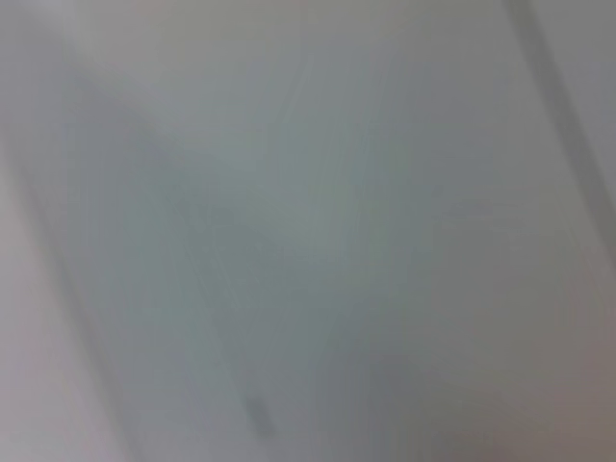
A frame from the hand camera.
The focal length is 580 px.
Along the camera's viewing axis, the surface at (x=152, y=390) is 66.9cm out.
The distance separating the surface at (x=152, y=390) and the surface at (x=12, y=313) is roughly 22.8cm.
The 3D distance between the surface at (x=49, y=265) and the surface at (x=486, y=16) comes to 56.8cm.
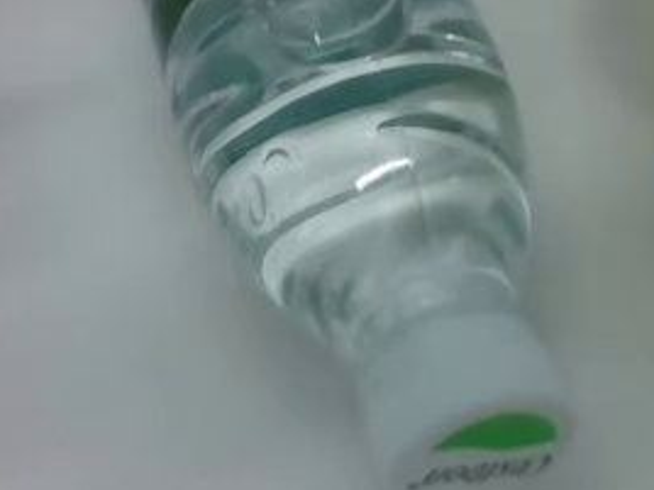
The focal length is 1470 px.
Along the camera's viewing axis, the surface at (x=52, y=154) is 31.9cm out.
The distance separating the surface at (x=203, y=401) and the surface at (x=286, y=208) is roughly 4.9cm.
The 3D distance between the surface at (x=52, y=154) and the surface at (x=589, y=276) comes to 11.6cm.
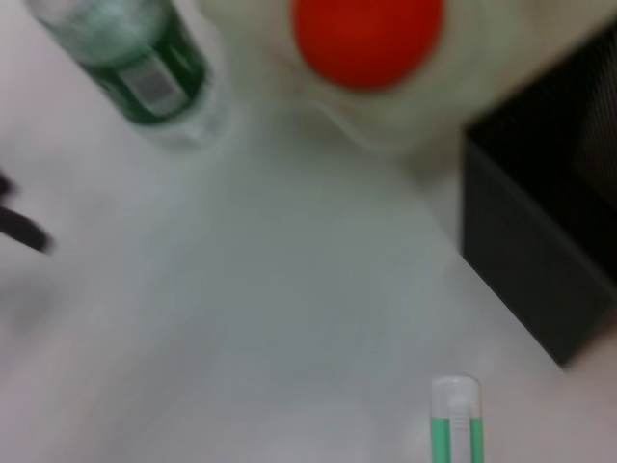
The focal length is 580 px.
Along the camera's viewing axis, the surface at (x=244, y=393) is 29.5cm out.
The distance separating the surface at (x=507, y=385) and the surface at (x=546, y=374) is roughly 1.8cm.
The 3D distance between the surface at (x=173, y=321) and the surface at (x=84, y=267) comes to 6.8cm.
